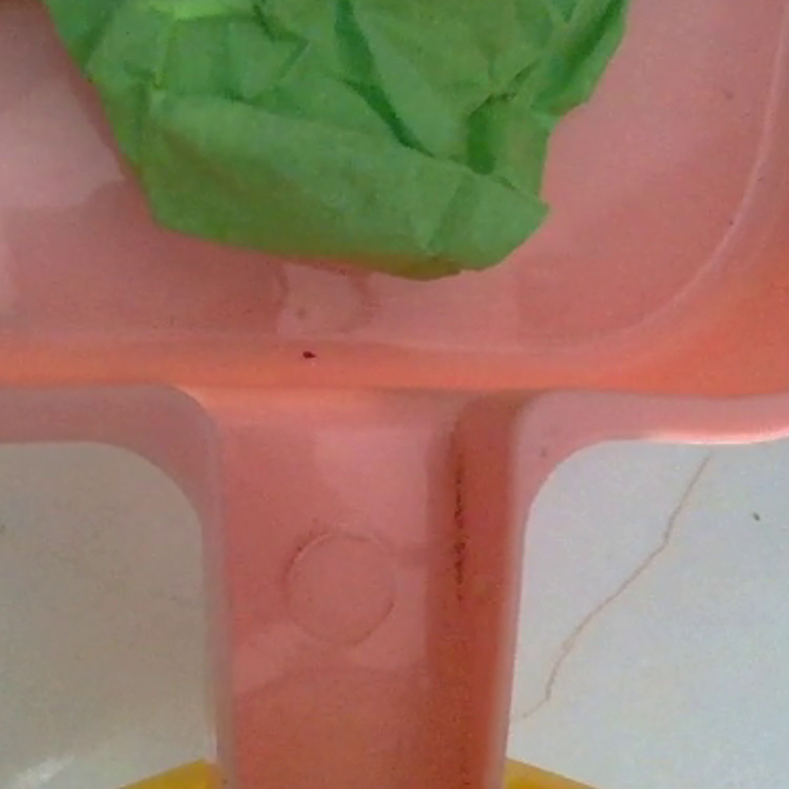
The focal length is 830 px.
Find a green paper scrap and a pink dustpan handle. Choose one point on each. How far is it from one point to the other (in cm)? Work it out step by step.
Green paper scrap: at (367, 127), depth ≈ 7.7 cm
Pink dustpan handle: at (362, 531), depth ≈ 6.8 cm
Gap in the image plane ≈ 3.7 cm
Depth gap = 7.7 - 6.8 = 0.9 cm
Total distance = √(gap in the image plane² + depth gap²) = √(3.7² + 0.9²) = 3.8 cm
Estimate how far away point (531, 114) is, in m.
0.085
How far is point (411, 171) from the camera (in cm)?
7.6
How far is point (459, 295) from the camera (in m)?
0.100
